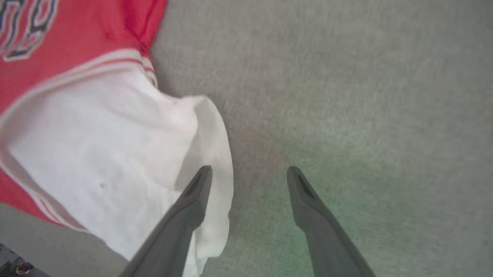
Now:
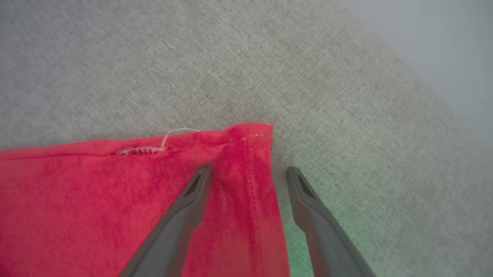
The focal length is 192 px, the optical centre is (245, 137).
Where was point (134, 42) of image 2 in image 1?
out of view
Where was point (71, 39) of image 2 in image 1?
out of view
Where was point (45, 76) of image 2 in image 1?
out of view
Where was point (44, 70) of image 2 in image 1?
out of view
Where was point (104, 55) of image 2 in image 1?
out of view
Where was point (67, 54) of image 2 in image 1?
out of view
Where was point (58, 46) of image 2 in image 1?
out of view
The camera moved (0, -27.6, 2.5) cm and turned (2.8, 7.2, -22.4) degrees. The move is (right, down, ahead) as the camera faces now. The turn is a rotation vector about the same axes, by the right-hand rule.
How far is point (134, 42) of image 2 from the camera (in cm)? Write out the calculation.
In image 1: out of view, so can't triangulate
Depth by eye ≈ 11.5 cm
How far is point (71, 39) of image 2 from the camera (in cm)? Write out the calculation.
In image 1: out of view, so can't triangulate
Depth by eye ≈ 11.3 cm
